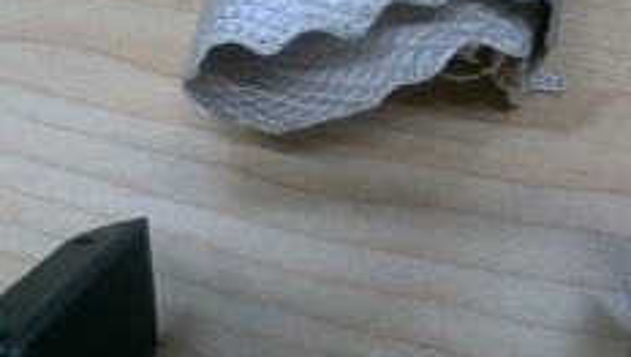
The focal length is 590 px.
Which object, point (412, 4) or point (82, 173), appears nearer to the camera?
point (412, 4)

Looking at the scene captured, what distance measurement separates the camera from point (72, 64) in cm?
13.4

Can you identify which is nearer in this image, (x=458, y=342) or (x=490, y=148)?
(x=458, y=342)

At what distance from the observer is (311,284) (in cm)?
10.4

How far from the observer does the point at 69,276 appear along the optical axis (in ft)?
0.226

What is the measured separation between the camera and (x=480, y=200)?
111 millimetres

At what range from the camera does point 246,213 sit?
11.2 centimetres

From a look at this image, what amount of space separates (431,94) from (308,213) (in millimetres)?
38

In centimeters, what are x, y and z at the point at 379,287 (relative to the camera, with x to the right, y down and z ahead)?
(1.1, 1.9, 10.3)

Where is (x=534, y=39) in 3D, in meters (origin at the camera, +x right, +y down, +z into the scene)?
(0.038, -0.024, 0.104)

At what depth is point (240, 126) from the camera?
12.2 cm

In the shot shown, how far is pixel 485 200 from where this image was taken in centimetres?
11.1

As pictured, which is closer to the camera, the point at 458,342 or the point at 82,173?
the point at 458,342

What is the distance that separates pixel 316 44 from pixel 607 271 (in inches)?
2.57

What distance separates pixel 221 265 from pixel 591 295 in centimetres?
6.5

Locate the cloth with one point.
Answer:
[387, 6]

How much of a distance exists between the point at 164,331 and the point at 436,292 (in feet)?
0.156

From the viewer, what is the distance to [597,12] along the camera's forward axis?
13.6 cm
